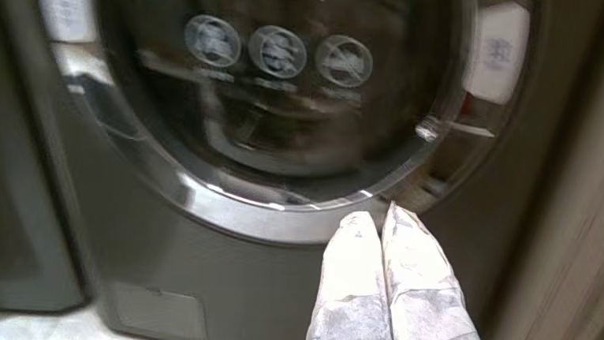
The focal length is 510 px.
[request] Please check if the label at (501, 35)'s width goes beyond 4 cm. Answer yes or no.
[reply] Yes
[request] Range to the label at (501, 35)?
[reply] ~0.546 m
